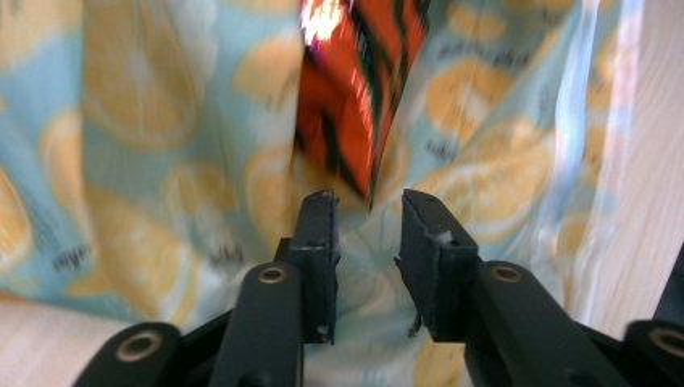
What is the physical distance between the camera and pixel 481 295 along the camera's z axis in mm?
65

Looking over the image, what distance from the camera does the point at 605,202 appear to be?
0.156 meters

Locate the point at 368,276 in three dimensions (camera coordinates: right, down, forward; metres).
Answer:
(0.011, 0.033, 0.140)

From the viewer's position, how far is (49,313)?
5.79 inches

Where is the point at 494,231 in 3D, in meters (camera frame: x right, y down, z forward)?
(0.066, 0.016, 0.152)

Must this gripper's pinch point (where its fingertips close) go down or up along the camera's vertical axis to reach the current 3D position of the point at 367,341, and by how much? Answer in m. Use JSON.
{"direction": "down", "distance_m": 0.051}

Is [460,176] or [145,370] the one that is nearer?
[145,370]

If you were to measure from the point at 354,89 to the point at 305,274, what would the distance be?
0.066 meters

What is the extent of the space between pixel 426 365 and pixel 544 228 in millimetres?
77

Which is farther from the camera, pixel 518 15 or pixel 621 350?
pixel 518 15

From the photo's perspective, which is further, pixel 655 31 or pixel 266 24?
pixel 655 31

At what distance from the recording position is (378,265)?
0.466ft

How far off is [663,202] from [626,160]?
0.024m

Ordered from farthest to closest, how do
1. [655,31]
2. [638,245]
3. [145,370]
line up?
[655,31], [638,245], [145,370]

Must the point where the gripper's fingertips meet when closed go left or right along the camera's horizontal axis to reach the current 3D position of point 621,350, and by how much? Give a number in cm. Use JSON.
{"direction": "right", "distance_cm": 4.0}

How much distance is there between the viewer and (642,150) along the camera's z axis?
16.3 centimetres

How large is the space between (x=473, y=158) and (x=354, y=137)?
0.067m

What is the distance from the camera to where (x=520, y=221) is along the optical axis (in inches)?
6.01

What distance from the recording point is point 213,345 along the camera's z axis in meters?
0.065

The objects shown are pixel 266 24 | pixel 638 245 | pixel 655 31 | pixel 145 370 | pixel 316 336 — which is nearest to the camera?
pixel 145 370

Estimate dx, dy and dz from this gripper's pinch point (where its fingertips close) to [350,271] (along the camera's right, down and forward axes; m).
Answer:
(-0.006, 0.024, 0.027)

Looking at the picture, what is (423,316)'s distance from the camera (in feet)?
0.275

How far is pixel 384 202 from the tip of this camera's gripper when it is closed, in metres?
0.038

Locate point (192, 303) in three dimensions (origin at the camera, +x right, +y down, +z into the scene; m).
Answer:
(-0.049, 0.036, 0.114)

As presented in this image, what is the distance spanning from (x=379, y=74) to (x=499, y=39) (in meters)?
0.102

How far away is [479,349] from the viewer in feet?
0.229
